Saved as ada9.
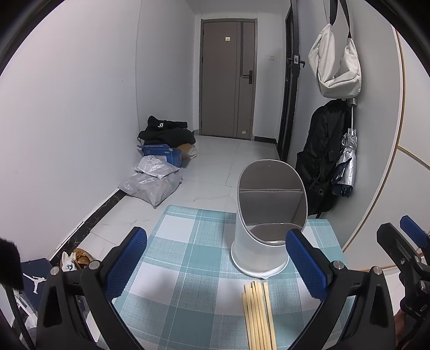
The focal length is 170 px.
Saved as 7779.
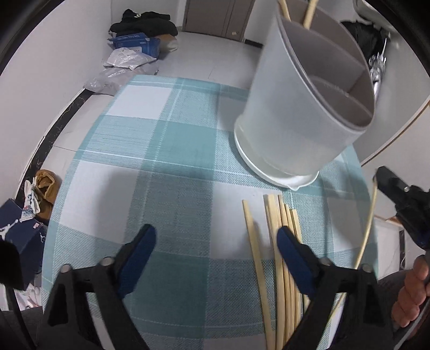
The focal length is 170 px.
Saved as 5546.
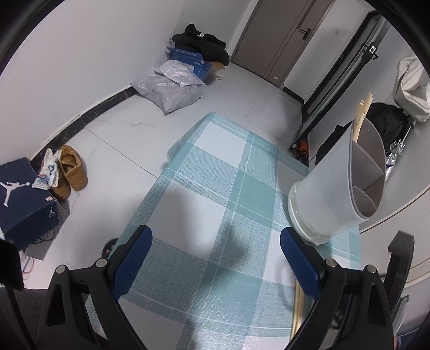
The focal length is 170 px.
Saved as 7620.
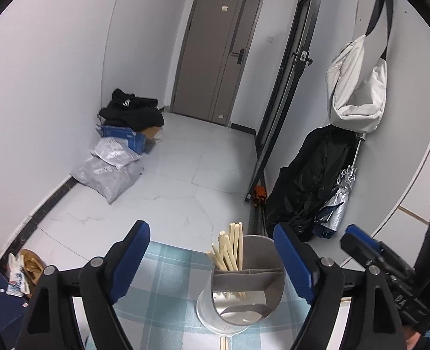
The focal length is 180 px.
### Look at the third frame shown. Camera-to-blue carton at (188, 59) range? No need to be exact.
92 centimeters.

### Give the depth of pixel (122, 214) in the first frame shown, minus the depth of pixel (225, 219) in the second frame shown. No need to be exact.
83 centimeters.

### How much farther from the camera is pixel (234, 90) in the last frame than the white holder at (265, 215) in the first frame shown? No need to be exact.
198 centimeters.

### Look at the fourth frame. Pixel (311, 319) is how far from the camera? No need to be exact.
4 centimeters.

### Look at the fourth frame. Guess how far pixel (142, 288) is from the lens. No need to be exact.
28 centimeters.

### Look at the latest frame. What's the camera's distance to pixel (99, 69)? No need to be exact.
86 centimeters.

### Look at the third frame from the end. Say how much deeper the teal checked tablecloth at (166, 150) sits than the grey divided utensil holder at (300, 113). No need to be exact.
7 centimeters.

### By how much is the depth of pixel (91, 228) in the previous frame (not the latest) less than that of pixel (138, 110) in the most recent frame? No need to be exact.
65 centimeters.

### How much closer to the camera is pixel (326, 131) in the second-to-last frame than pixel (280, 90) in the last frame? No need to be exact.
87 centimeters.

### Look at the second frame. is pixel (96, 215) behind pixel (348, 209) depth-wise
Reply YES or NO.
NO.

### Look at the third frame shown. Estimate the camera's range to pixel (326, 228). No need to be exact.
18 centimeters.

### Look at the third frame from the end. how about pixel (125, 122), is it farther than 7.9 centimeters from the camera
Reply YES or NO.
YES.

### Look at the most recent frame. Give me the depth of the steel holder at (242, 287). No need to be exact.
24 centimeters.

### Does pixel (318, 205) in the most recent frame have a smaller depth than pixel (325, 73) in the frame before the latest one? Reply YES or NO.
YES.

